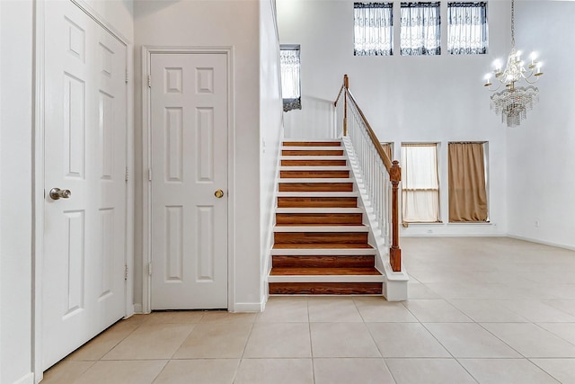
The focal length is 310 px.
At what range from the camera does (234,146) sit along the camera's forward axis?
2.38 metres

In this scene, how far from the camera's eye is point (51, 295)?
1625mm

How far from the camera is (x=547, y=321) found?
86.6 inches

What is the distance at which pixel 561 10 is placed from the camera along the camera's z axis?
5348 mm

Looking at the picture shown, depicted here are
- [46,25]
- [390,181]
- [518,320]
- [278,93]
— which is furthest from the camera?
[278,93]

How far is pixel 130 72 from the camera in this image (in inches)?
92.5

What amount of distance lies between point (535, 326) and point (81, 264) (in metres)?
3.01

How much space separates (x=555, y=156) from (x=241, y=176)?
19.8 ft

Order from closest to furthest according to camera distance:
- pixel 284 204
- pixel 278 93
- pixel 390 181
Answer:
pixel 390 181, pixel 284 204, pixel 278 93

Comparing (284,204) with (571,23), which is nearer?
(284,204)

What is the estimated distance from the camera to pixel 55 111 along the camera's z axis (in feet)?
5.46

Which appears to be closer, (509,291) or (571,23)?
(509,291)

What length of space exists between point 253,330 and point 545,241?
6152 mm

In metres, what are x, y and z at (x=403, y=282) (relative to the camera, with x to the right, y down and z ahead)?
(0.99, 0.77, 2.60)

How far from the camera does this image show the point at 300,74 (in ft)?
23.3

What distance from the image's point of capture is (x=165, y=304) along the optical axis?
2.38 meters

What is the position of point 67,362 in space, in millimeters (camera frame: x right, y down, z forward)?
(-1208, 939, 1684)

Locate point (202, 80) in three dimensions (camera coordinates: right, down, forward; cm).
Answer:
(-67, -87, 240)

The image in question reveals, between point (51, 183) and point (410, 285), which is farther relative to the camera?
point (410, 285)

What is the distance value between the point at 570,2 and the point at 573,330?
5946mm

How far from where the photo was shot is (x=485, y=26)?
7000mm

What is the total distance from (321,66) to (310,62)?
0.89 ft

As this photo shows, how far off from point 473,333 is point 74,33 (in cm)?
311
